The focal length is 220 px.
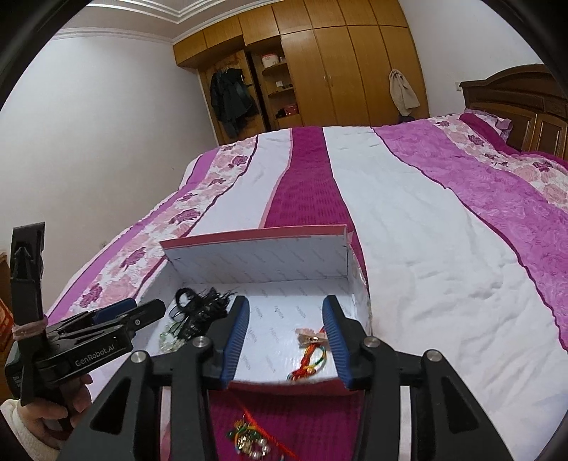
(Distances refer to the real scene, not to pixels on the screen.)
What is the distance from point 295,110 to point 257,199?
2.321 meters

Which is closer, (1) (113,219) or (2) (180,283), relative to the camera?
(2) (180,283)

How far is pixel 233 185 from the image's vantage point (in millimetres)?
798

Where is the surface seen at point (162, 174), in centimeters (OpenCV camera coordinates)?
(-128.0, -76.1, 195.0)

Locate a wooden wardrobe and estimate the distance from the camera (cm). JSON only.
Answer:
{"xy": [337, 71], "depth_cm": 179.0}

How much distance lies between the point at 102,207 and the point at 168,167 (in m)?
0.960

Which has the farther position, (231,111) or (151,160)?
(231,111)

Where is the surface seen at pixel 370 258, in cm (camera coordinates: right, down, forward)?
(12.2, 1.7, 29.2)

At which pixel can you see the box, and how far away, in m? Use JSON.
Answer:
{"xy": [256, 255], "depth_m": 0.282}

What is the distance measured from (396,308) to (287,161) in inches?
33.73

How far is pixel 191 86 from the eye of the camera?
7.437 feet

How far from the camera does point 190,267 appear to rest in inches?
12.45

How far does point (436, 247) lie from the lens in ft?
0.877

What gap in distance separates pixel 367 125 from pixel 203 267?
2535mm

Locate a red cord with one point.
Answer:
(261, 431)

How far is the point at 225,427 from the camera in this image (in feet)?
0.466

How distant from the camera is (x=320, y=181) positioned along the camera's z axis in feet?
2.048

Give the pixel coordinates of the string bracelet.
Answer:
[312, 358]

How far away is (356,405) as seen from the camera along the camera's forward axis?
142mm

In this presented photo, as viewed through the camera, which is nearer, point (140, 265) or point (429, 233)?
point (429, 233)

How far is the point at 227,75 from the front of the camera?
2201 mm
